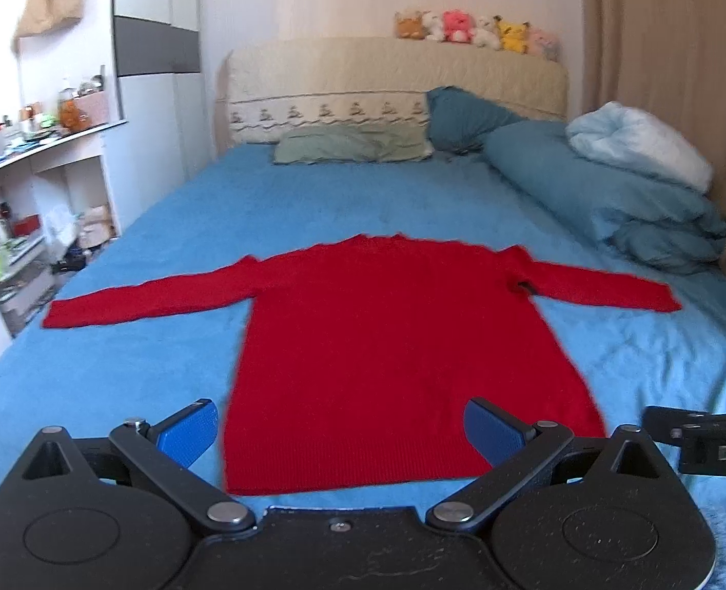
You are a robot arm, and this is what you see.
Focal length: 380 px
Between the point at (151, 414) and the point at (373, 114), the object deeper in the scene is the point at (373, 114).
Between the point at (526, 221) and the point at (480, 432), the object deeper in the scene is the point at (526, 221).
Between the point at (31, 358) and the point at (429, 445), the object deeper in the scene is the point at (31, 358).
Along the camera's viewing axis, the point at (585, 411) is 40 centimeters out.
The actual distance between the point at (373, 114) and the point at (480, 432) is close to 188 centimeters.
